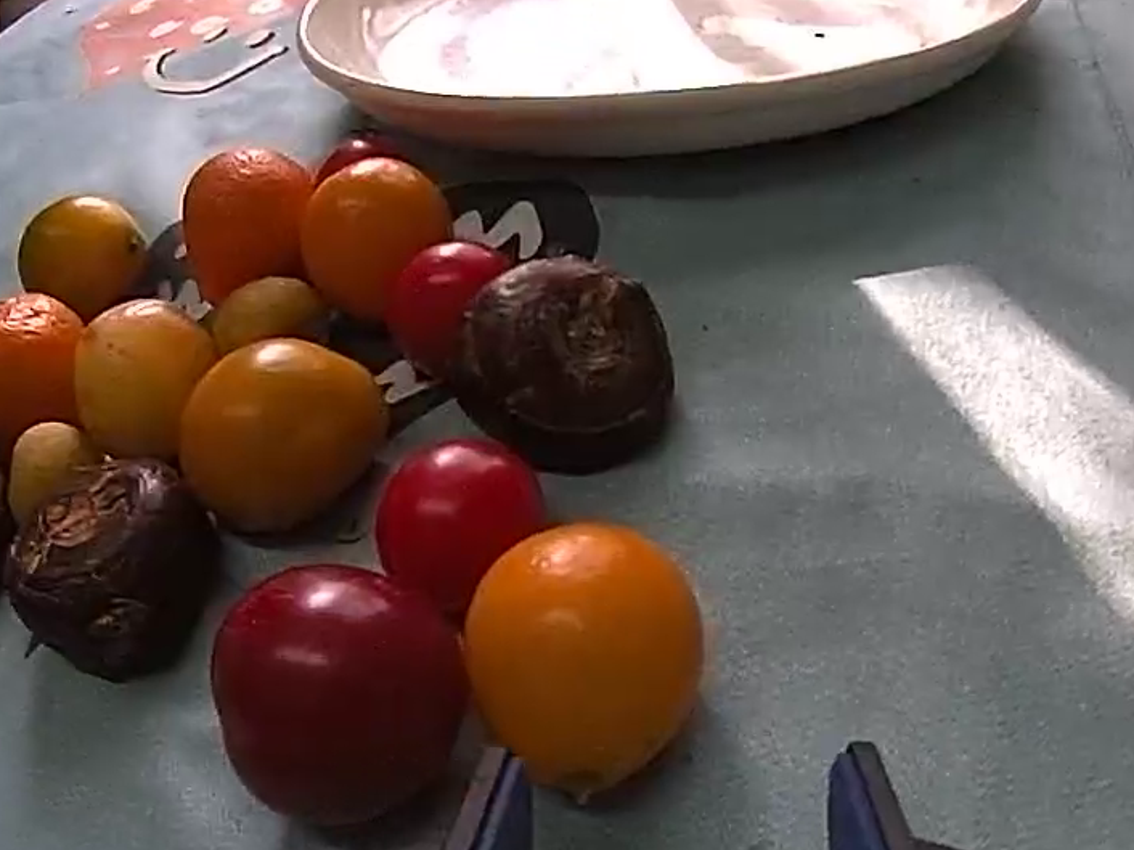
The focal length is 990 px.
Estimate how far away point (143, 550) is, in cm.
16.5
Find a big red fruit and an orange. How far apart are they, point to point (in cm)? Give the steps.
Big red fruit: pixel (339, 690), depth ≈ 13.0 cm
Orange: pixel (580, 630), depth ≈ 13.4 cm
Difference in the image plane ≈ 3.5 cm
Depth difference = 13.4 − 13.0 = 0.4 cm
Total distance = √(difference in the image plane² + depth difference²) = √(3.5² + 0.4²) = 3.5 cm
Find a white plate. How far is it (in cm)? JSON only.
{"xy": [696, 7], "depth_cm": 32.4}
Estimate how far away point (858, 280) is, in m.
0.213
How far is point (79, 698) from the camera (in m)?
0.167
